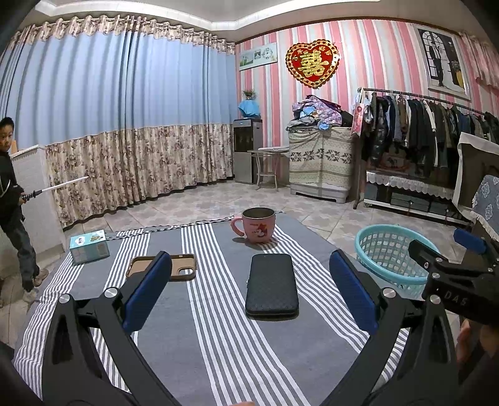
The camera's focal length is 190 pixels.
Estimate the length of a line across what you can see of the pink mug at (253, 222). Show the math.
True size ≈ 9.3 cm
Opposite edges: (249, 242), (257, 206)
Apparent size = √((257 − 249)² + (242 − 206)²) = 37 px
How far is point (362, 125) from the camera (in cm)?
163.5
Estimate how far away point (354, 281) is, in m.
0.075
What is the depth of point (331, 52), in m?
1.902
